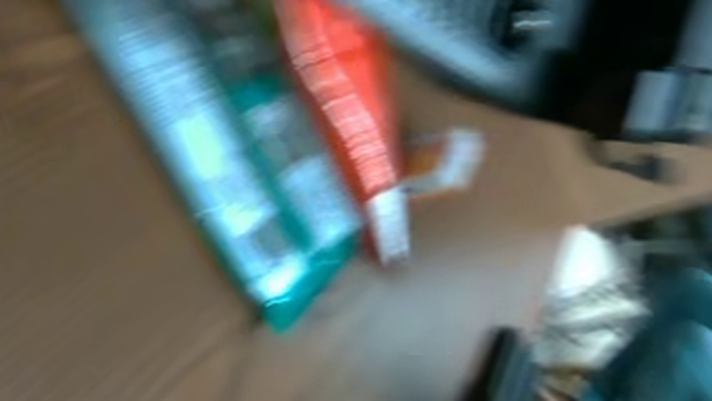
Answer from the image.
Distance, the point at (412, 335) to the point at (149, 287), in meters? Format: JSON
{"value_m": 0.264}
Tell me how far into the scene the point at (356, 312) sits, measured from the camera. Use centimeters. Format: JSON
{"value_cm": 51.1}
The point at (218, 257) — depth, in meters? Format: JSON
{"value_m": 0.412}
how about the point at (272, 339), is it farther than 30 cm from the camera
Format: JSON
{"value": true}
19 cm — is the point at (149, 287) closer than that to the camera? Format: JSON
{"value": false}
